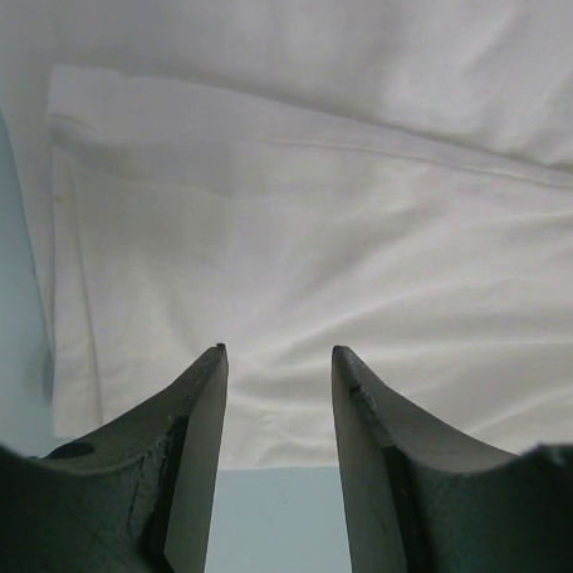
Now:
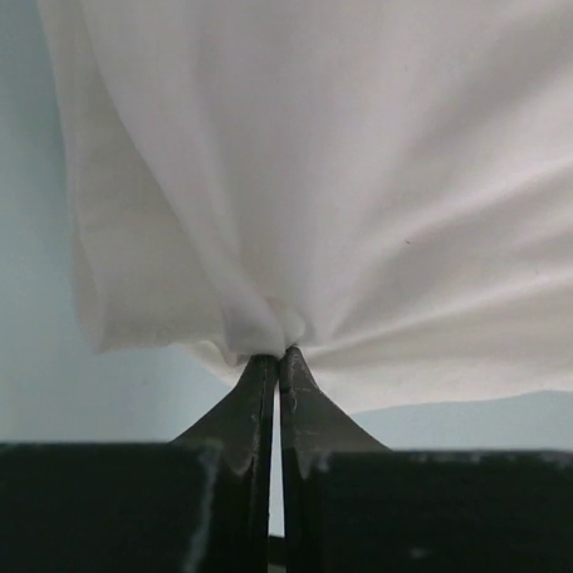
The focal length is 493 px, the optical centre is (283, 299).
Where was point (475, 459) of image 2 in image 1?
on the gripper
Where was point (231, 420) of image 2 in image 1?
on the gripper
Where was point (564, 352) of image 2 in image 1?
hidden
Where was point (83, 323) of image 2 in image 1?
hidden
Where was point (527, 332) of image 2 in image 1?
hidden
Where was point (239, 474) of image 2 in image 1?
on the gripper
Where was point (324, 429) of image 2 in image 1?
on the gripper
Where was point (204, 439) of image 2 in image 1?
on the gripper
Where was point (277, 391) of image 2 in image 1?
on the gripper
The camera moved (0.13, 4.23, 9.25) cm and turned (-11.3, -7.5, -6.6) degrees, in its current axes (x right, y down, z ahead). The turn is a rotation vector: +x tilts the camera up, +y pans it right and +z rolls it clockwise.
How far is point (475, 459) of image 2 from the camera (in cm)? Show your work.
In image 1: it moves with the camera, so can't triangulate
Estimated depth ≈ 3.4 cm
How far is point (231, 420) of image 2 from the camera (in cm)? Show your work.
In image 1: it moves with the camera, so can't triangulate
Estimated depth ≈ 9.0 cm
